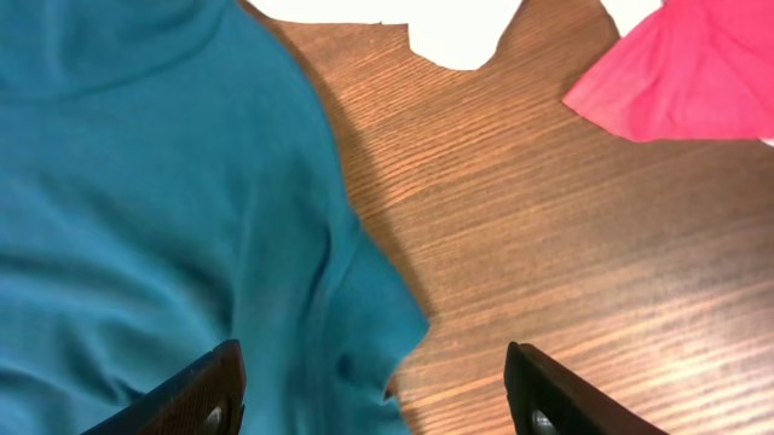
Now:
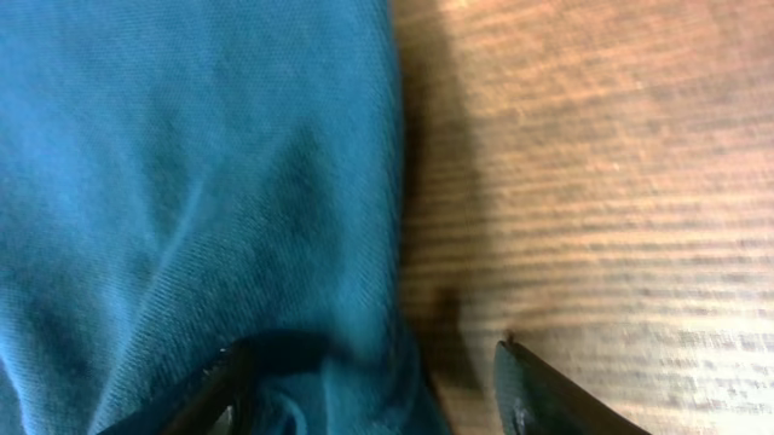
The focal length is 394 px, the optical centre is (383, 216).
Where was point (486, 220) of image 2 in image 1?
[373, 166]
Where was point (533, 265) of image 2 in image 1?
[394, 176]
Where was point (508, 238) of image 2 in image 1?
[383, 170]
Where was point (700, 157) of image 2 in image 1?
[430, 125]
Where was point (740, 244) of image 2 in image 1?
[451, 148]
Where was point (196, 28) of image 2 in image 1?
[243, 124]
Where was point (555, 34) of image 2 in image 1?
[377, 99]
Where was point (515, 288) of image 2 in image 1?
[391, 187]
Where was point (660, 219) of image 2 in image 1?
[427, 147]
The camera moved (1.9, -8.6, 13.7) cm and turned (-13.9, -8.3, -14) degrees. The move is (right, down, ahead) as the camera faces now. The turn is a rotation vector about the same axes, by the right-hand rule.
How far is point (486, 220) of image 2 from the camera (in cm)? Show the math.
In image 1: (373, 166)
Lens distortion: small
With the camera's turn undone = (373, 166) rotated by (13.9, 8.3, 14) degrees = (457, 70)
Disparity in y = 70 - 220 = -150 px
Pixels from centre = 70 - 216 = -146 px
Depth = (focal length * move down - pixels from centre * move ahead) / disparity = (394 * (-8.6) - (-146) * 13.7) / (-150) = (-3388.4 - (-2000.2)) / (-150) = -1388.2 / (-150) = 9.3 cm
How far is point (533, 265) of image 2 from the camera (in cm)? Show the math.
In image 1: (394, 176)
Lens distortion: small
With the camera's turn undone = (394, 176) rotated by (13.9, 8.3, 14) degrees = (476, 86)
Disparity in y = 86 - 265 = -179 px
Pixels from centre = 86 - 216 = -130 px
Depth = (focal length * move down - pixels from centre * move ahead) / disparity = (394 * (-8.6) - (-130) * 13.7) / (-179) = (-3388.4 - (-1781)) / (-179) = -1607.4 / (-179) = 9.0 cm
